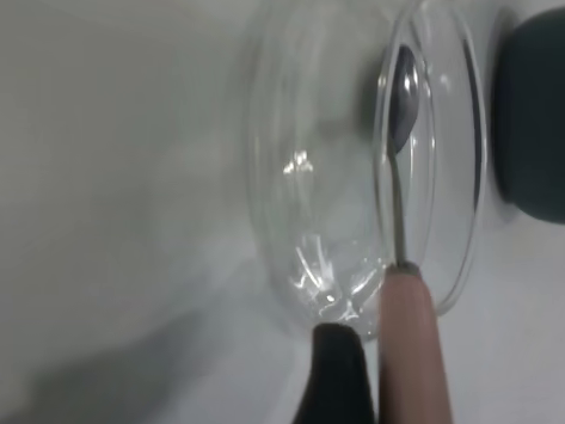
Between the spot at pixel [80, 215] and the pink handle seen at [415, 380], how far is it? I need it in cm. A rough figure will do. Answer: 5 centimeters
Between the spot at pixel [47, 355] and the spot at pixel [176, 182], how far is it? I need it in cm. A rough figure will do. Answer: 4 centimeters
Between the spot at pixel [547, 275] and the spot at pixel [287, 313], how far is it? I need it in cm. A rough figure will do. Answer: 31 centimeters
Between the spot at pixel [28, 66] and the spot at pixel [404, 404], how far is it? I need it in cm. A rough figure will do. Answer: 7 centimeters
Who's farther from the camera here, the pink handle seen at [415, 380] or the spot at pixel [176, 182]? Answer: The spot at pixel [176, 182], I'd say.
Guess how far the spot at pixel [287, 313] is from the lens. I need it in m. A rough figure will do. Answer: It's roughly 0.16 meters from the lens.
